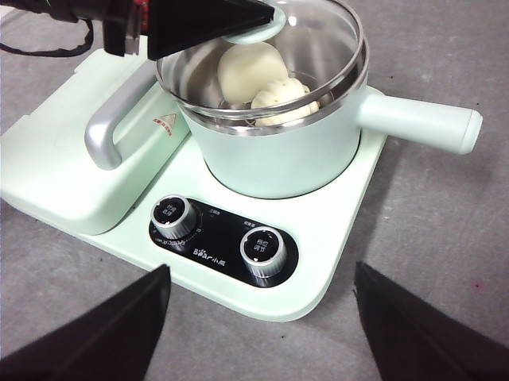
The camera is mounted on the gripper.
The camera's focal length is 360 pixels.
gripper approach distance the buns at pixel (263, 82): 8.9 inches.
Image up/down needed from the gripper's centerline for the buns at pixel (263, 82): Up.
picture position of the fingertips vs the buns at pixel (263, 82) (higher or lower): Lower.
